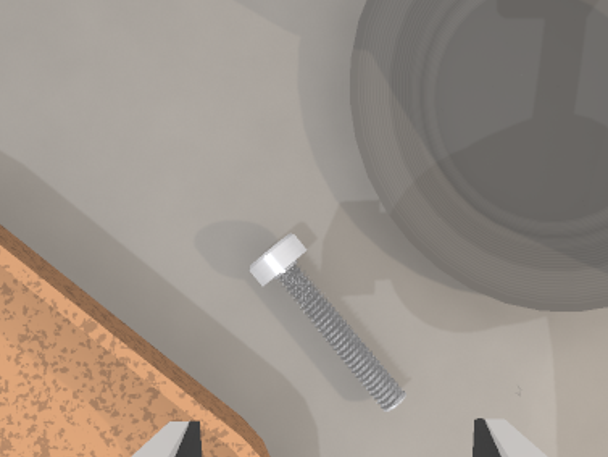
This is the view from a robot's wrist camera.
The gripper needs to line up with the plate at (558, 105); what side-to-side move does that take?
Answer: 9.4 cm to the right.
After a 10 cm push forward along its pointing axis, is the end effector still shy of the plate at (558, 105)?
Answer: Yes.
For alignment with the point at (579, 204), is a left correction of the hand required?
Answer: No.
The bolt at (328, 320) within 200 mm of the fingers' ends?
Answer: Yes.
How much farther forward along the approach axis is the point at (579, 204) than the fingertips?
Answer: 15.7 cm.
